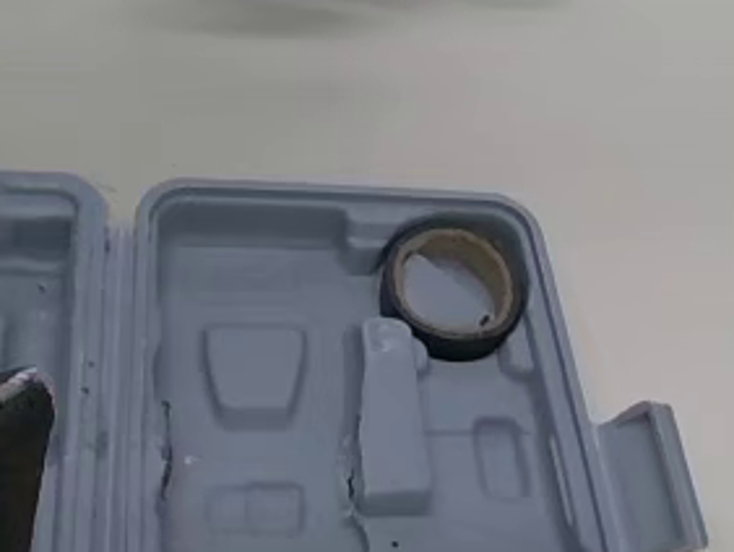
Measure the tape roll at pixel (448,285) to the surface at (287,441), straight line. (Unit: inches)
2.8in
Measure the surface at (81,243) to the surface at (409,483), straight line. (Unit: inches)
4.2in
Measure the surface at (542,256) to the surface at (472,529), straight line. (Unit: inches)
3.4in
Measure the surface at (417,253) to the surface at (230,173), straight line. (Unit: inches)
2.6in
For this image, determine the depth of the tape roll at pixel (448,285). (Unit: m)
0.299m
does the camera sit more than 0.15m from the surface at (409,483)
Yes
